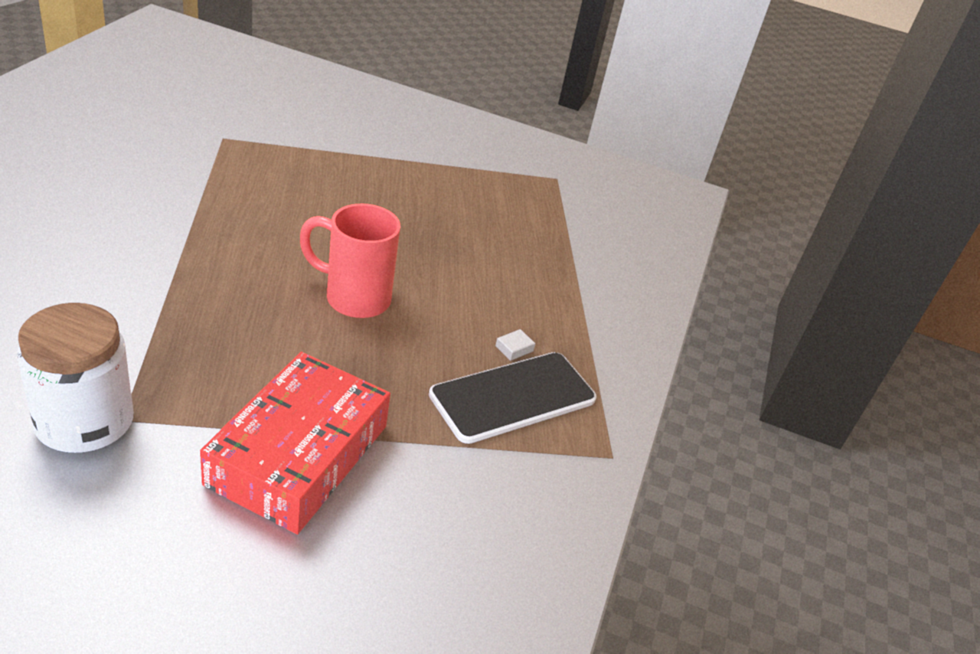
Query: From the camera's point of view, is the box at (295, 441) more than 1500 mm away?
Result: No
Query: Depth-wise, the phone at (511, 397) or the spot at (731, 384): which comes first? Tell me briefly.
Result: The phone at (511, 397) sits closer.
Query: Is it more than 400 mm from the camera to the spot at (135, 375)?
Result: Yes
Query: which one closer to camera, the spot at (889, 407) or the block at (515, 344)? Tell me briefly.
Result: The block at (515, 344) sits closer.
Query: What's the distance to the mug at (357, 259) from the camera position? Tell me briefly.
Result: About 879 mm.
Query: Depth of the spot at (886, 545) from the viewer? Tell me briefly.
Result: It's 2013 mm away.
